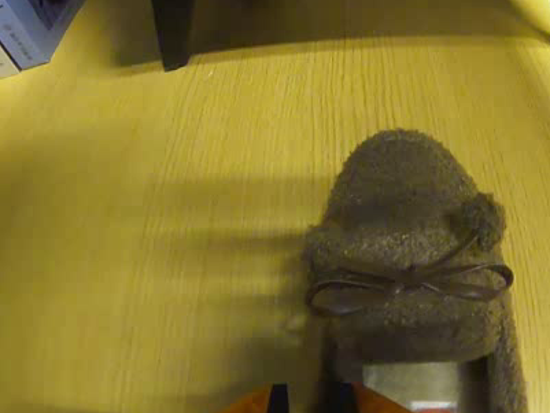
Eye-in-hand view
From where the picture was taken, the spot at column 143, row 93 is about 35 cm away.
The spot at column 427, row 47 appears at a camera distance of 33 cm.
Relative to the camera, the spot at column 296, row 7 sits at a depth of 38 cm.
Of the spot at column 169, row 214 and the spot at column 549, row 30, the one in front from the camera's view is the spot at column 169, row 214.
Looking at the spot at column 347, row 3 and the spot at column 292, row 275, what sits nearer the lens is the spot at column 292, row 275.
